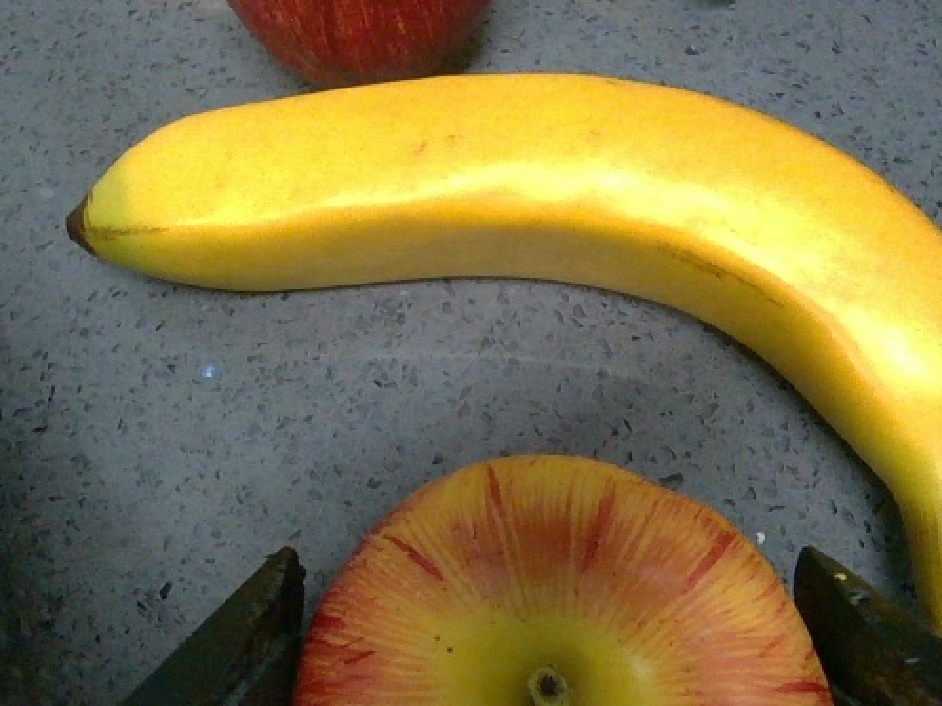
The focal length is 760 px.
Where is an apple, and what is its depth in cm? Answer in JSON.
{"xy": [552, 657], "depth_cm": 7.7}
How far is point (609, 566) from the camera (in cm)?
7.9
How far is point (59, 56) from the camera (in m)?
0.200
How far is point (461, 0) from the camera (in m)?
0.162
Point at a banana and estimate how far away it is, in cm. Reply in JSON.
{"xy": [684, 200], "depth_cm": 13.5}
